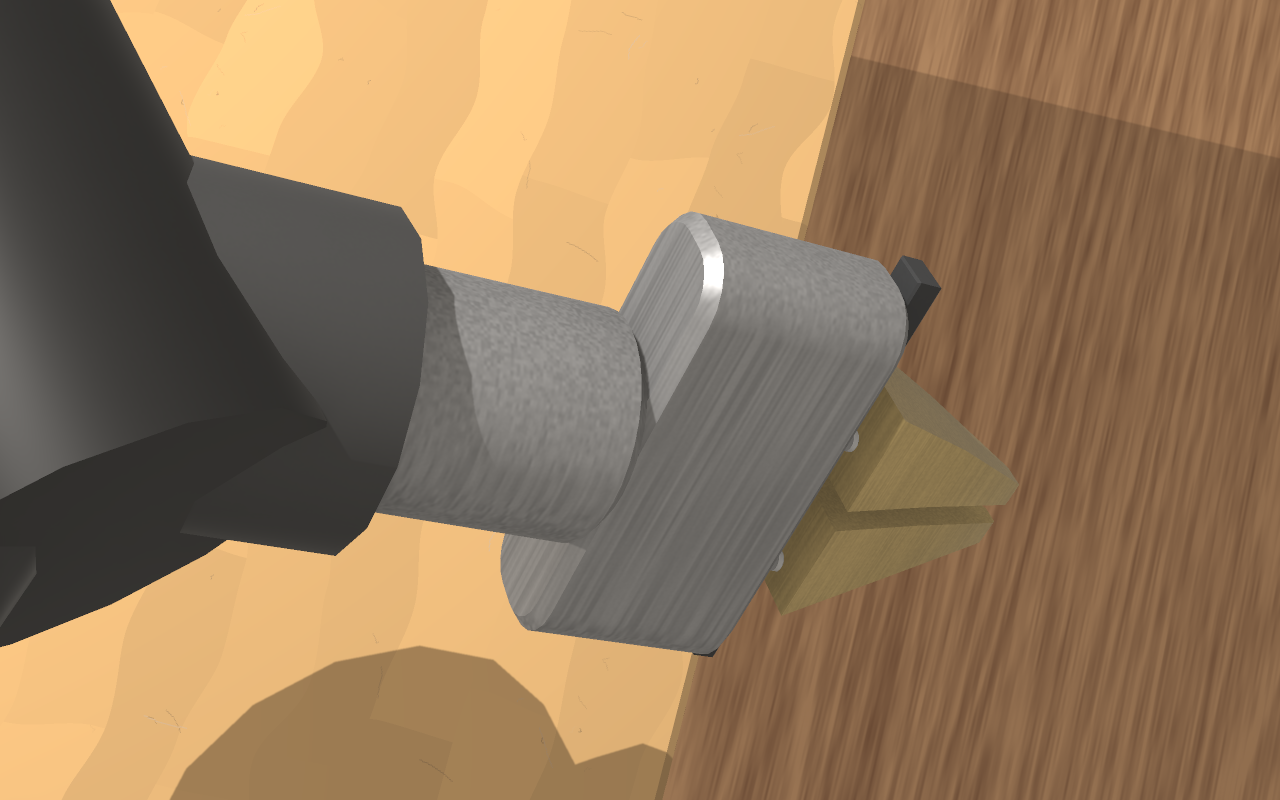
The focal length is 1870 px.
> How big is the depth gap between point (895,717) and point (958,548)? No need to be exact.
945 mm
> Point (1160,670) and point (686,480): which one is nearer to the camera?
point (686,480)
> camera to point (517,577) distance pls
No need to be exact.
400 mm
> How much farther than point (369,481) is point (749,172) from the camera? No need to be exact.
211 mm
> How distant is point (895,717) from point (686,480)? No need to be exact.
1037 mm
